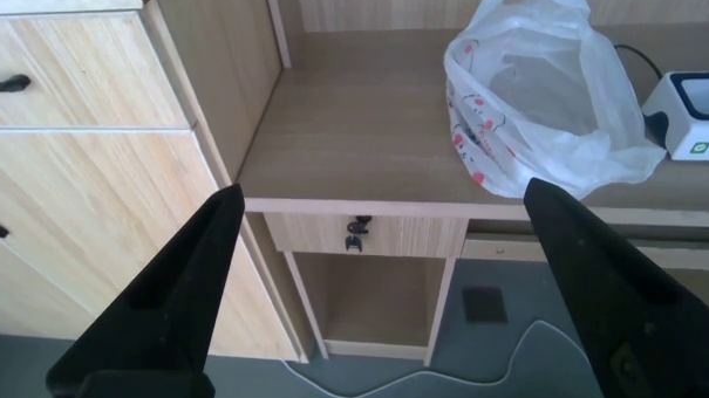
need distance the point at x=106, y=158 to the point at x=669, y=128
In cm, please. Digits only. 72.9
From this vantage point, how far off is the point at x=106, y=158, in cm? Digits only. 47.1
Check: the point at x=182, y=15 nearer than 87 cm to camera? yes
Which is at a greater distance from the camera, the point at x=315, y=345 or the point at x=587, y=285? point at x=315, y=345
From where this photo was taken, how far away is the point at x=365, y=237, in cm? Digits only. 55.9
Which of these two is further from the camera: the point at x=669, y=128, the point at x=517, y=160? point at x=669, y=128
